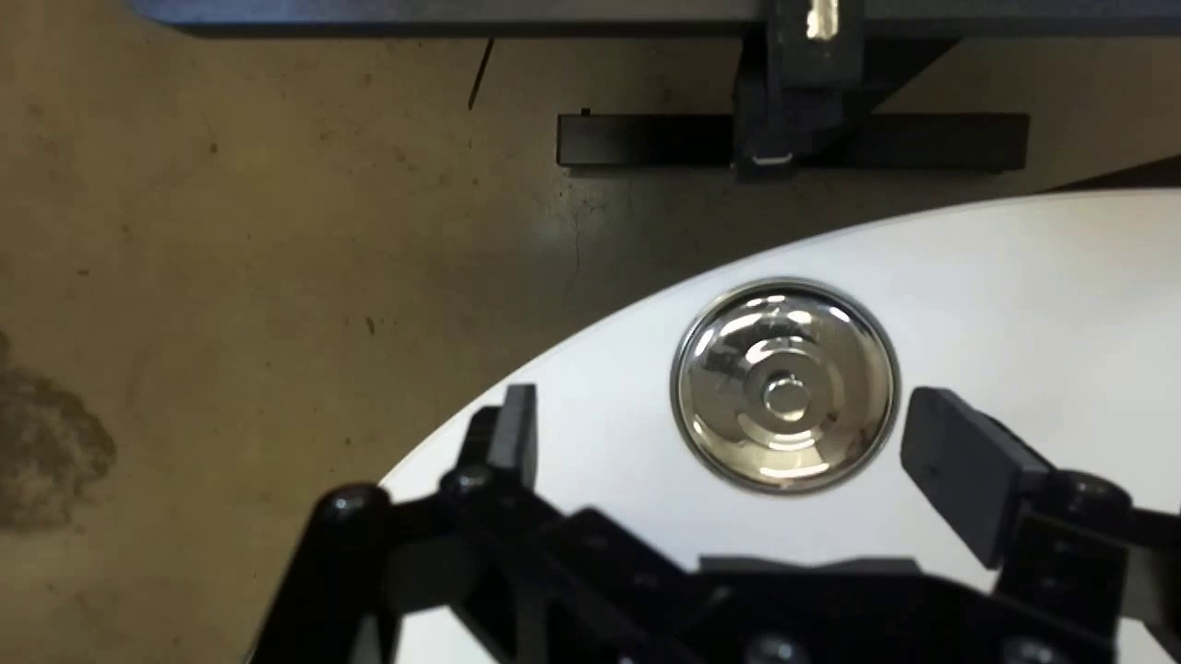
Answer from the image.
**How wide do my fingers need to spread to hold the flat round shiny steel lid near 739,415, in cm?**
approx. 8.9 cm

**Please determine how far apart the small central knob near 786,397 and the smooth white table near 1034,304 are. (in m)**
approx. 0.103 m

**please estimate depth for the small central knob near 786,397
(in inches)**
approx. 11.0 in

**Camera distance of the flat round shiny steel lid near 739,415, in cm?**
approx. 28.5 cm

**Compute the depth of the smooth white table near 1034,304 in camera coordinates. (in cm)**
approx. 26.8 cm

